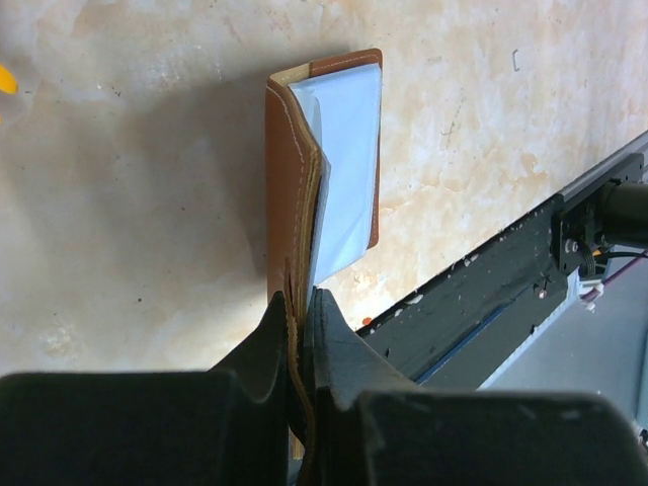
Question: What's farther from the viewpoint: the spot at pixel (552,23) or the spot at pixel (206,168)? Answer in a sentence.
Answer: It's the spot at pixel (552,23).

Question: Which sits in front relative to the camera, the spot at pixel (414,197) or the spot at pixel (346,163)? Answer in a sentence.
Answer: That would be the spot at pixel (346,163).

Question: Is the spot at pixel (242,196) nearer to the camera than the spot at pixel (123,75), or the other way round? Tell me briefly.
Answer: Should be the spot at pixel (123,75).

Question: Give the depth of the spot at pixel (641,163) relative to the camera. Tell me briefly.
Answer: Around 49.9 cm.

